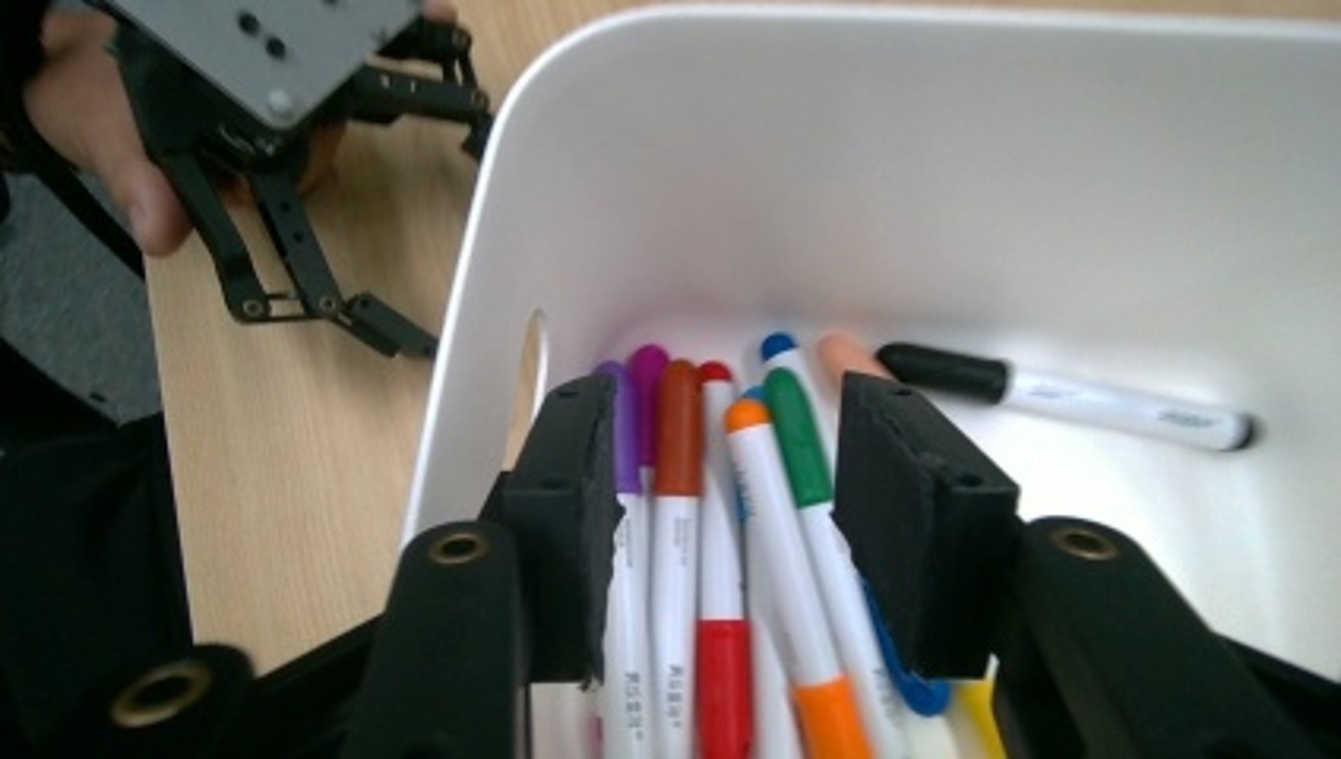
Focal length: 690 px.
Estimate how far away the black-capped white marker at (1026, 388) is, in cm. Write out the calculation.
True size ≈ 13.7 cm
Edge pixels: (879, 357), (1253, 438)
Size in pixels = √((1253 - 879)² + (438 - 357)²) = 383 px
Depth = focal length · true size / size in pixels = 690 · 13.7 / 383 = 24.7 cm
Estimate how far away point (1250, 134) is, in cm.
15.6
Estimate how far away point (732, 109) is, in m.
0.16
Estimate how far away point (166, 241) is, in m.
0.21
